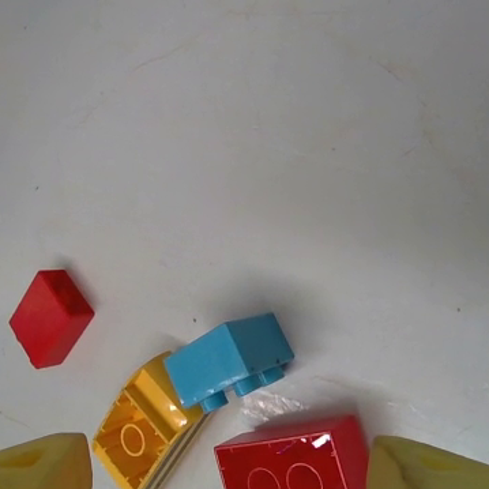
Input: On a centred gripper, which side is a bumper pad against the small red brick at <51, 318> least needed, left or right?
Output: right
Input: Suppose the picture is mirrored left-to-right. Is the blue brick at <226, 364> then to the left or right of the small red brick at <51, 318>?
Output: left
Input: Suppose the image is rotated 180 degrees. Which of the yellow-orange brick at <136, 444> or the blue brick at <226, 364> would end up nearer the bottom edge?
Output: the blue brick
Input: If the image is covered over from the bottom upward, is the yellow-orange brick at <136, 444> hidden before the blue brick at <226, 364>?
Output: yes
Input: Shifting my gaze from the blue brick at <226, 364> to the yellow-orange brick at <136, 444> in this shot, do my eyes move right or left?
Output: left
